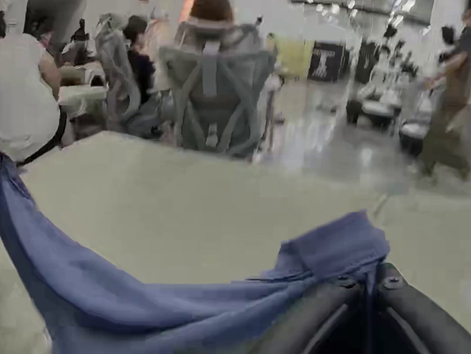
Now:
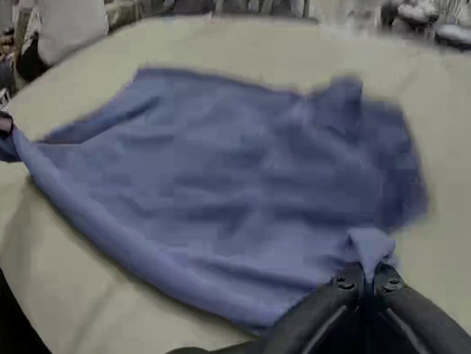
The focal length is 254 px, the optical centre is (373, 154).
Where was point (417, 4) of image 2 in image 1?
[381, 97]
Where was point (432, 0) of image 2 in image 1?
[395, 89]
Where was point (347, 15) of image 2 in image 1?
[314, 109]
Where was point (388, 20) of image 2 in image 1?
[353, 118]
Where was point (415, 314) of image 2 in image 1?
on the gripper
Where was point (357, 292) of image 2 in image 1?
on the gripper
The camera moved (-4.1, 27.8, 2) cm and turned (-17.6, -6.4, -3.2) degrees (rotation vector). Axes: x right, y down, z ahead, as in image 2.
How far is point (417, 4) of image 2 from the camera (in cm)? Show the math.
Match in image 1: (381, 97)
Lens distortion: too large to triangulate
Depth by eye ≈ 339.9 cm
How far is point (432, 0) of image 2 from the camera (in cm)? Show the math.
Match in image 1: (395, 89)
Lens distortion: too large to triangulate
Depth by eye ≈ 330.4 cm
